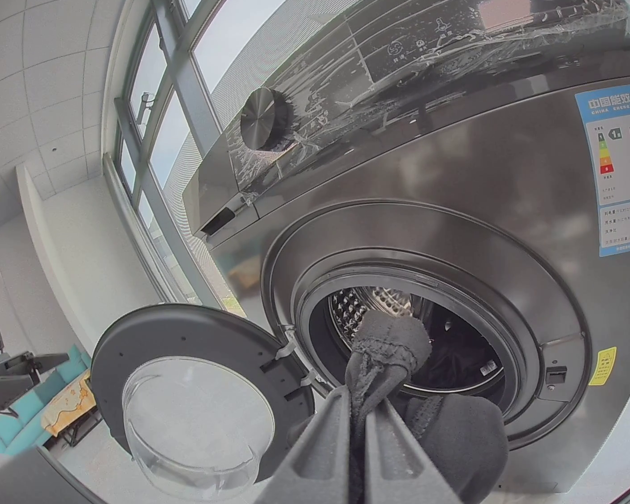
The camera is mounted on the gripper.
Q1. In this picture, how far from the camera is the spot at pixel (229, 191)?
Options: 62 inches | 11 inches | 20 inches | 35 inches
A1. 11 inches

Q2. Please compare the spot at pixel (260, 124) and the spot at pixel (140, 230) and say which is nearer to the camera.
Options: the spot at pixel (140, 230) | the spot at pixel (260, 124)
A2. the spot at pixel (260, 124)

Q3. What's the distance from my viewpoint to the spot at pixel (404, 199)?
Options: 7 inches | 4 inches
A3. 7 inches

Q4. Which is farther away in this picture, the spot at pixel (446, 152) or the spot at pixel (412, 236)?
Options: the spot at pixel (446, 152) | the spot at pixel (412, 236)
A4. the spot at pixel (412, 236)

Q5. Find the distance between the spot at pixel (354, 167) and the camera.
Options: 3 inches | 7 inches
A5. 7 inches

